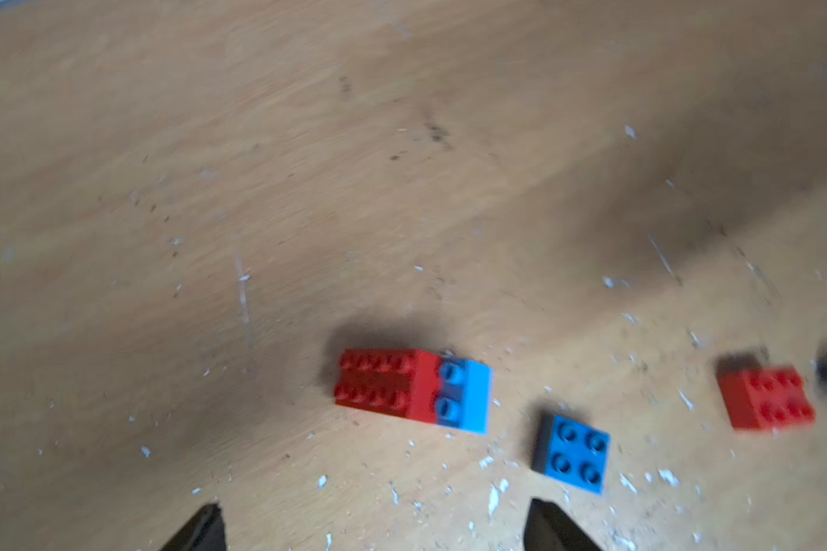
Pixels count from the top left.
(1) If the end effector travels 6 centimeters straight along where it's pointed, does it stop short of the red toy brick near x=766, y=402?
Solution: Yes.
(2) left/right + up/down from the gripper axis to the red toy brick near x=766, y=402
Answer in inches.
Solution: 8.9 inches to the right / 2.5 inches down.
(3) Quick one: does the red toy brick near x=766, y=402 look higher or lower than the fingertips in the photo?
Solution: Higher.
